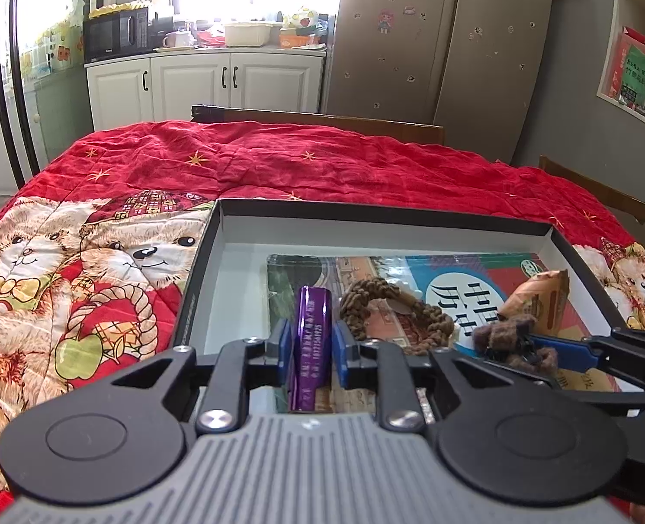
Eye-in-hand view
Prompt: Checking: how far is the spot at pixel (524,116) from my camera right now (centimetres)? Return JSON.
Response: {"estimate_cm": 115.6}

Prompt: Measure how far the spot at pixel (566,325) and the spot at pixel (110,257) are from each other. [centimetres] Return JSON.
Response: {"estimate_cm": 38.3}

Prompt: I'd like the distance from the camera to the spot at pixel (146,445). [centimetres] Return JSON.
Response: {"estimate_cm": 4.9}

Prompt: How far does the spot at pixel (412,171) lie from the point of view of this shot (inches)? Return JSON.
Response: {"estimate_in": 15.3}

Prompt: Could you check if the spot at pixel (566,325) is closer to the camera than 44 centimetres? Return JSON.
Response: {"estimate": true}

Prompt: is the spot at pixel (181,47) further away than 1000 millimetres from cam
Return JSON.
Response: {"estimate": true}

